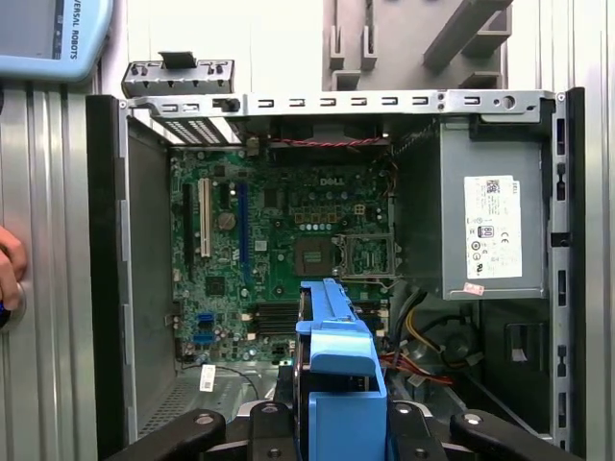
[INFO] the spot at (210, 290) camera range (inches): 17
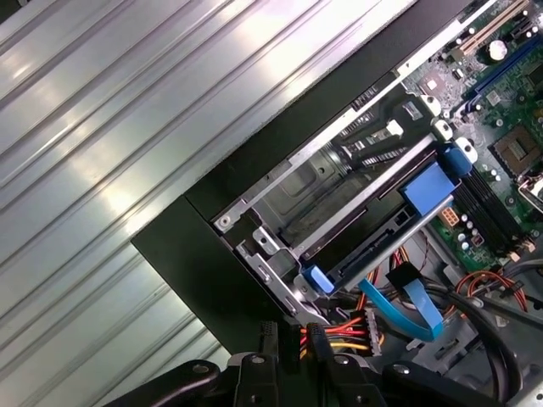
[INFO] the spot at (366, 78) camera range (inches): 7
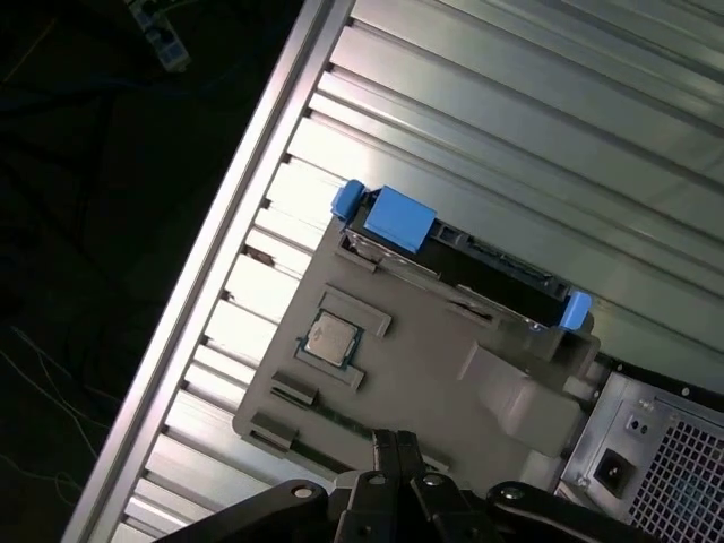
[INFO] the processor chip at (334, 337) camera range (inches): 13
